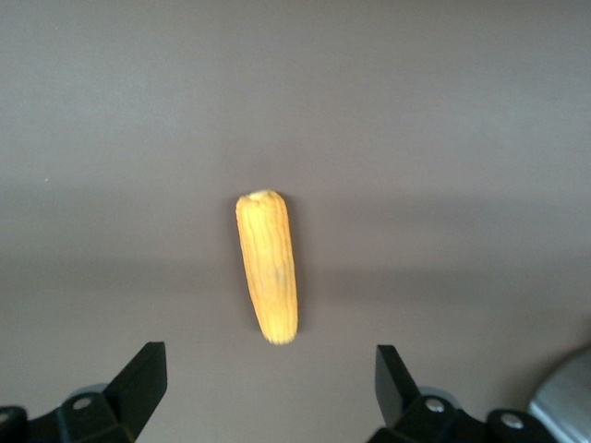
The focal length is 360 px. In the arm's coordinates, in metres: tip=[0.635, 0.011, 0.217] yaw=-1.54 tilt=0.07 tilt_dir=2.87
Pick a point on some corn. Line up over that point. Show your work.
Corn: pixel (261, 211)
Spot straight below the gripper: (288, 250)
Error right in the image ≈ -0.024 m
Error up in the image ≈ 0.039 m
Image right, in the arm's axes = (cos(yaw), sin(yaw)) = (cos(-1.54), sin(-1.54)) = (0.031, -1.000)
Image up, in the arm's axes = (-sin(yaw), cos(yaw)) = (1.000, 0.031)
Move = error right × image right + error up × image up = -0.024 × (0.031, -1.000) + 0.039 × (1.000, 0.031) = (0.038, 0.025) m
Goal = tip + move = (0.635, 0.011) + (0.038, 0.025) = (0.673, 0.036) m
Distance to move = √(0.038² + 0.025²) = 0.045 m
Lined up before moving (within 0.02 m)? 0.045 ≥ 0.02, so no
